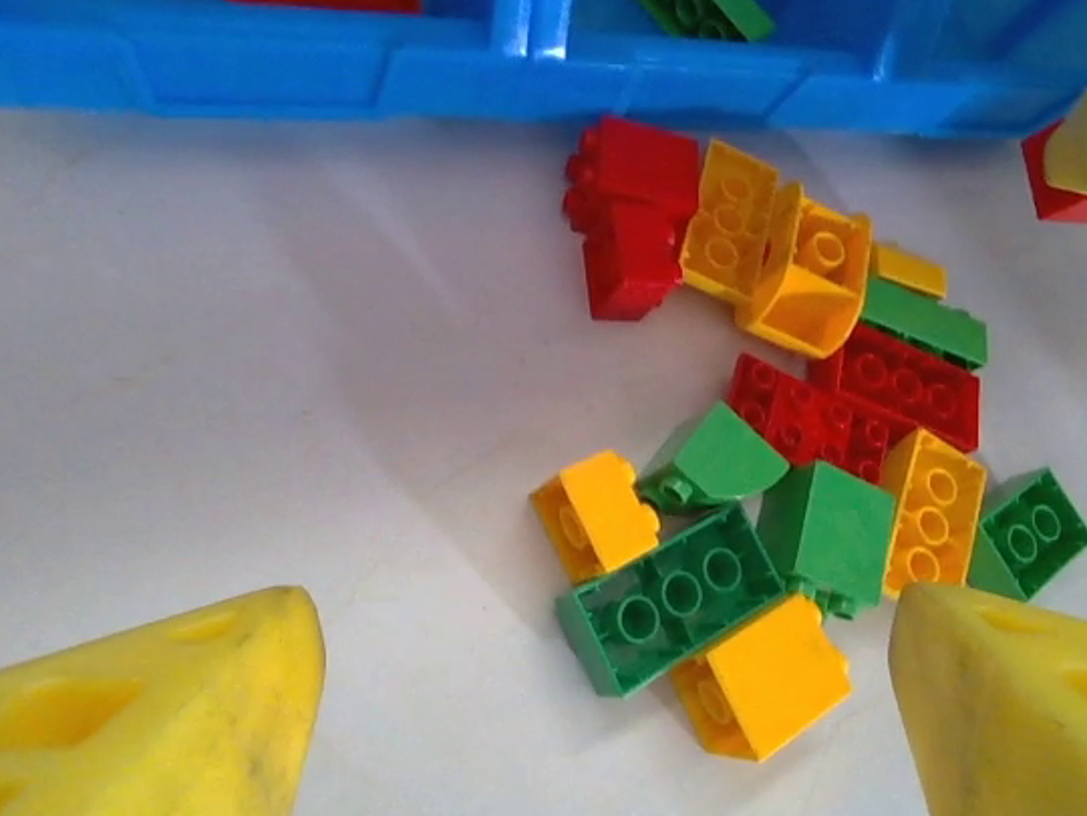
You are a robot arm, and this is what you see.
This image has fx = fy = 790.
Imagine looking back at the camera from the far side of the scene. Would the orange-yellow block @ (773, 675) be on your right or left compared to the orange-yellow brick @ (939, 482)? right
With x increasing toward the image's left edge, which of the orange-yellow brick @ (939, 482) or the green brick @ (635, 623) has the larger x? the green brick
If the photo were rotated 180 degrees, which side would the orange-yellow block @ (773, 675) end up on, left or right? left
